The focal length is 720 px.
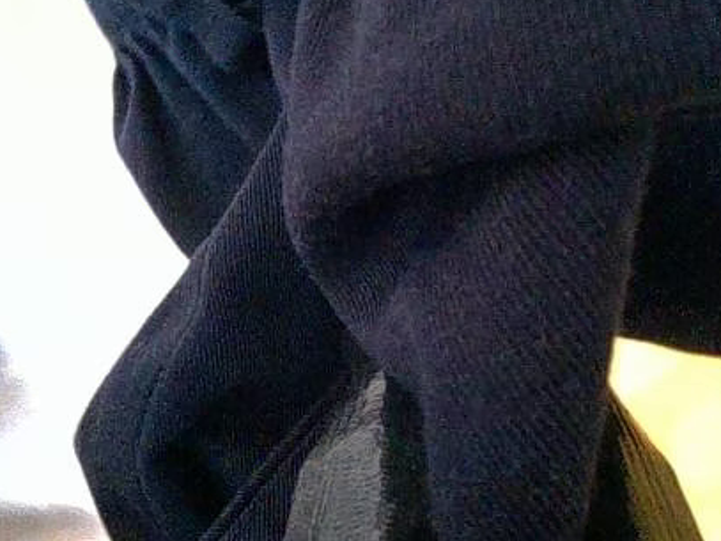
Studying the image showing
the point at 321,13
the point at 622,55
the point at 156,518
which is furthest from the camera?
the point at 156,518

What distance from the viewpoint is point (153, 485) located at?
0.359ft

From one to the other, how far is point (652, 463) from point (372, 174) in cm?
3.6

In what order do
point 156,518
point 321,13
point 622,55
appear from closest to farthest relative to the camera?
point 622,55 < point 321,13 < point 156,518

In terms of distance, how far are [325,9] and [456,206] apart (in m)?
0.03

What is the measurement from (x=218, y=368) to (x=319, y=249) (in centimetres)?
4.2

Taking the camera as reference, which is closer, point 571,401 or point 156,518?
point 571,401

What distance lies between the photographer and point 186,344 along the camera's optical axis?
0.348 feet

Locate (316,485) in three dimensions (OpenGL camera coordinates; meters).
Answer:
(-0.004, -0.020, -0.066)

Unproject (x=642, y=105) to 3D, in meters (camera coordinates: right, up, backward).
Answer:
(0.021, 0.012, -0.052)

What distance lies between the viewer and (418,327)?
0.204 ft

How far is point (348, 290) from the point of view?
7.1cm

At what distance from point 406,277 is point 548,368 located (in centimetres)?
1.7

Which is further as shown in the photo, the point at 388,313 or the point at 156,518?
the point at 156,518

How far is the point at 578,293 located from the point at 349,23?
0.04 m

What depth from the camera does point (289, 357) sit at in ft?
0.35

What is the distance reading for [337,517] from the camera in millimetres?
61

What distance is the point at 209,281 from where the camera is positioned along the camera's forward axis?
0.10 m

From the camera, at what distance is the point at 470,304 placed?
58 mm

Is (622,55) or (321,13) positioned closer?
(622,55)

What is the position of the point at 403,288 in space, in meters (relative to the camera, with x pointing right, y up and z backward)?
(0.004, -0.002, -0.066)

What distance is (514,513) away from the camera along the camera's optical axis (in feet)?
0.18
